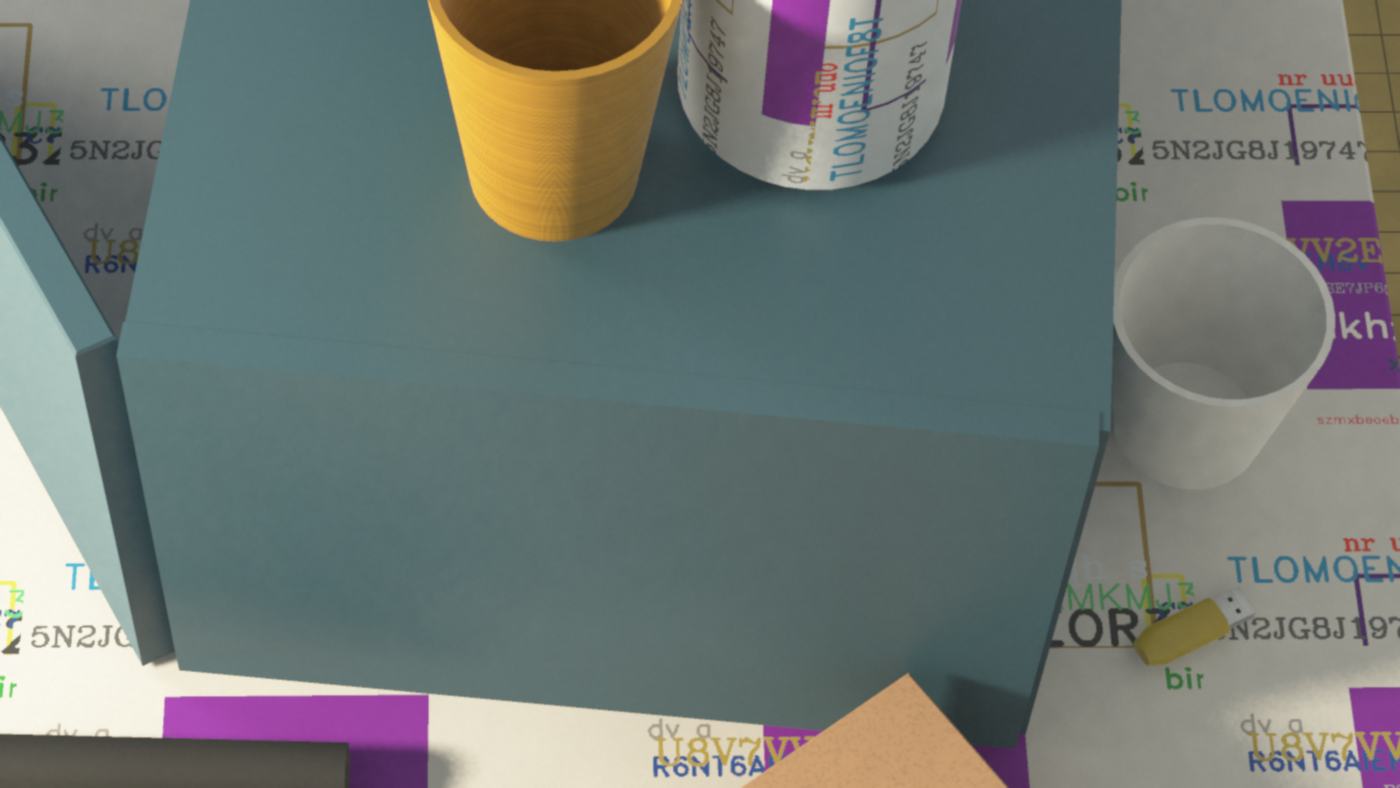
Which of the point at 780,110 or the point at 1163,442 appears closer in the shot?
the point at 780,110

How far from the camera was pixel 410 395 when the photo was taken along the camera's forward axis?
105.6 cm

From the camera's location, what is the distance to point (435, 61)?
1.113 meters

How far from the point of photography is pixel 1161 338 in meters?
1.298

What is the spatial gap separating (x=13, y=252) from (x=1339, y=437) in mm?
512

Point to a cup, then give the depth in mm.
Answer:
[1212,342], 1302 mm

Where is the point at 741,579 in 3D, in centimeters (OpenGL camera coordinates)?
(1.4, -6.1, -113.9)

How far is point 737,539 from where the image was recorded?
1.116m

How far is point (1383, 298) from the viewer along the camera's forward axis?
1336mm

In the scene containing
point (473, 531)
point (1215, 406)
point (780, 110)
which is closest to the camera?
point (780, 110)

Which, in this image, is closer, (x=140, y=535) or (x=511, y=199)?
(x=511, y=199)

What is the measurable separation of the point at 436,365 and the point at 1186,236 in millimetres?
331

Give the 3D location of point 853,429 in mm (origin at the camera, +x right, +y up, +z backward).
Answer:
(47, -11, -1051)

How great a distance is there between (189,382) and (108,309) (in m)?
0.260

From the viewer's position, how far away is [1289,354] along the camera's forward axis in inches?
49.96

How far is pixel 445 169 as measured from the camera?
1.091m

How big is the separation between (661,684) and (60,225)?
30.9 cm

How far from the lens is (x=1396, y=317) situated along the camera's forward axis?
206.9 centimetres
